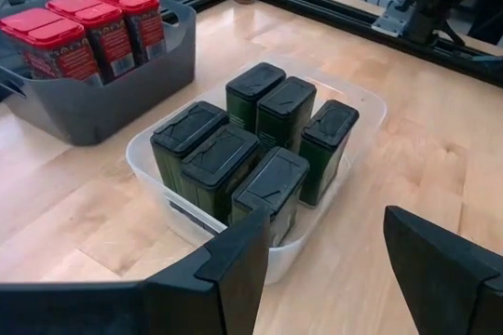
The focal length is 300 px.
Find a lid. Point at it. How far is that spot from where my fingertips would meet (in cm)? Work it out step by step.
Where the fingertips would meet: at (322, 223), depth ≈ 11.0 cm
Lid: at (328, 127), depth ≈ 23.8 cm
Ahead = object depth - fingertip depth = 23.8 - 11.0 = 12.8 cm
Right of the fingertips ≈ 1.6 cm
Down from the fingertips ≈ -5.4 cm
Distance = √(ahead² + right² + down²) = √(12.8² + 1.6² + (-5.4)²) = 14.0 cm
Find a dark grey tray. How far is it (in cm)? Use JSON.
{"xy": [80, 112], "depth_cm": 27.2}
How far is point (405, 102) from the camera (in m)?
0.435
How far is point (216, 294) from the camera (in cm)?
6.3
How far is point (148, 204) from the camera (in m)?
0.269
